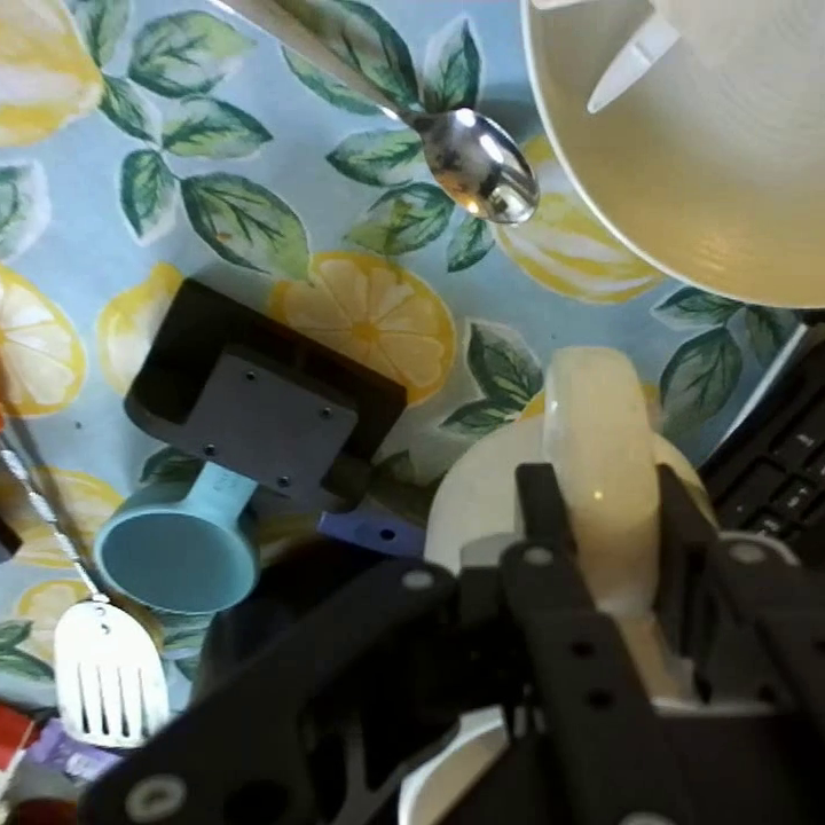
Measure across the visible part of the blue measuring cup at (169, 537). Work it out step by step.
True size ≈ 6.5 cm
Opposite edges: (95, 537), (248, 537)
Size in the image = 248 - 95 = 153 px
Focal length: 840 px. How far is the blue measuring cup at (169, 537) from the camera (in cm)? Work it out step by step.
Depth = focal length × true size / size in the image = 840 × 6.5 / 153 = 35.7 cm
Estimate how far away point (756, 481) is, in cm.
32.9
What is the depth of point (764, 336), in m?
0.338
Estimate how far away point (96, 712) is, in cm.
47.6
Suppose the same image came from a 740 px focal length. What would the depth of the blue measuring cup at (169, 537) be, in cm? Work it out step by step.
Depth = focal length × true size / size in the image = 740 × 6.5 / 153 = 31.4 cm
